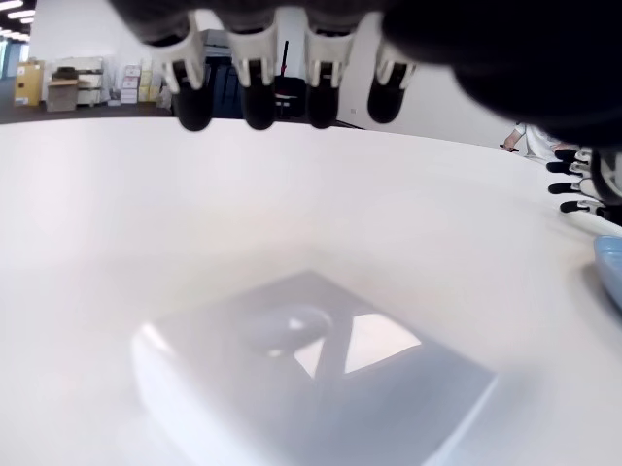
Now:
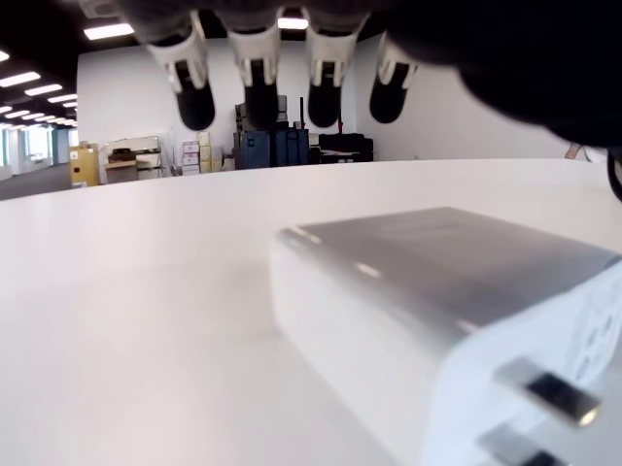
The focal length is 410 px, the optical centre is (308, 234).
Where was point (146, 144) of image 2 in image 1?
[90, 64]
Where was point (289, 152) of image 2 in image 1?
[226, 89]
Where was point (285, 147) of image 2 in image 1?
[224, 82]
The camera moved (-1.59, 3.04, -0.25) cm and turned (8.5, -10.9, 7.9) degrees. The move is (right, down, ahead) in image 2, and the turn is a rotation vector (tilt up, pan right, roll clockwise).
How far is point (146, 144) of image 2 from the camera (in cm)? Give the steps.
Same point in image 1: (90, 64)
Lens distortion: too large to triangulate
Estimated depth ≈ 485.2 cm
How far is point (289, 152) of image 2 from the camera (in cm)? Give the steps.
Same point in image 1: (226, 89)
Lens distortion: too large to triangulate
Estimated depth ≈ 420.7 cm
